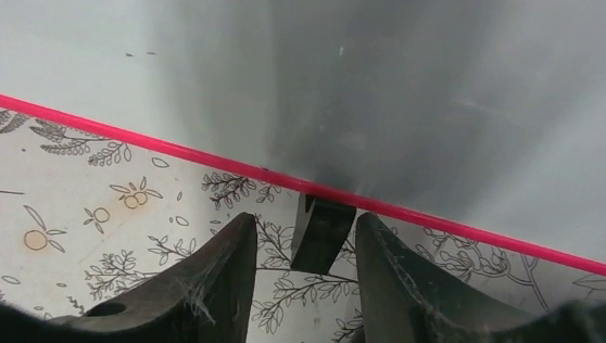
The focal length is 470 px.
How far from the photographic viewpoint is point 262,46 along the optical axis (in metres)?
0.12

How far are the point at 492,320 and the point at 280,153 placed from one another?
0.290 feet

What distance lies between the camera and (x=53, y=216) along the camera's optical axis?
18.0 centimetres

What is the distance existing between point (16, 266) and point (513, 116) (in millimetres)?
184

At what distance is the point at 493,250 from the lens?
0.607ft

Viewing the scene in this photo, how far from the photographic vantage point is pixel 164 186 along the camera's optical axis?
0.587ft

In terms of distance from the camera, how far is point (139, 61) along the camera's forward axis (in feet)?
0.42

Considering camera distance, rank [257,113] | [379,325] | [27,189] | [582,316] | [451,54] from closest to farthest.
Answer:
[582,316], [379,325], [451,54], [257,113], [27,189]

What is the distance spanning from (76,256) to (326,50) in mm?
130

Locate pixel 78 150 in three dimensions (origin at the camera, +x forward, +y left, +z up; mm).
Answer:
(177, 84, 8)

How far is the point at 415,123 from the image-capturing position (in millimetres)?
130

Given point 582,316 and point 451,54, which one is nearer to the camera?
point 582,316

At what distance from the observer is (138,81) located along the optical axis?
133mm

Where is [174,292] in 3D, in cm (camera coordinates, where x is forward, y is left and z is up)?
(8.5, 2.3, -2.2)

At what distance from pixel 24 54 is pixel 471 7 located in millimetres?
120

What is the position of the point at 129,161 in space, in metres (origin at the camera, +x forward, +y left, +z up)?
(0.177, 0.065, 0.004)

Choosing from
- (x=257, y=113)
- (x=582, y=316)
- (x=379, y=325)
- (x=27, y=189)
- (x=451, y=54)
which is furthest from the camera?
(x=27, y=189)

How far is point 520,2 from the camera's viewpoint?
0.340 ft

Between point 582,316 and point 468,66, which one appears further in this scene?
point 468,66

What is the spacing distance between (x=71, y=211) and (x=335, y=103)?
4.52 inches

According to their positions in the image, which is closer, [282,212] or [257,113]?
[257,113]

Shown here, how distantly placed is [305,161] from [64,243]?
4.10 inches

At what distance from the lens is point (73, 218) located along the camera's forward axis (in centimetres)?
18.0
